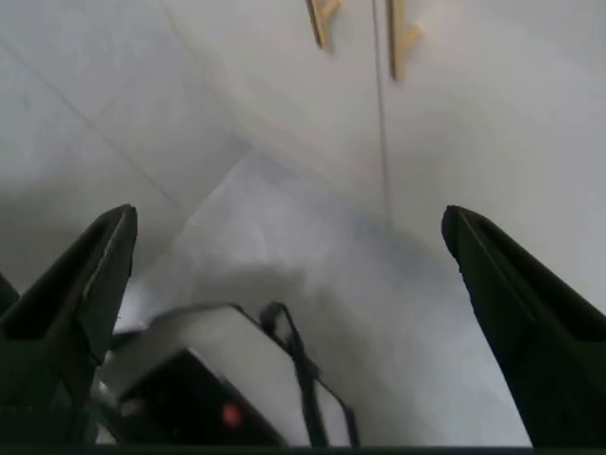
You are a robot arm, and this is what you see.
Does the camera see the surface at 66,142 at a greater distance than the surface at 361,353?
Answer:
no
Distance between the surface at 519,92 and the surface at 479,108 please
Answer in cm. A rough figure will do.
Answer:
About 5 cm, straight-line.
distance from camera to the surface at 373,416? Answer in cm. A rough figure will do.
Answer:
The depth is 77 cm.
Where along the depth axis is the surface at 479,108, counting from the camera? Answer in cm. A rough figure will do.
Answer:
I'd say 38 cm.
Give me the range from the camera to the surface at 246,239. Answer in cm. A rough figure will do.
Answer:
It's roughly 97 cm from the lens.
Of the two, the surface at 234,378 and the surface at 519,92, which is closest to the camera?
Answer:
The surface at 519,92.
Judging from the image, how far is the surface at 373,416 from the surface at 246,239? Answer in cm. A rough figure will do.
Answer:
It's about 45 cm.
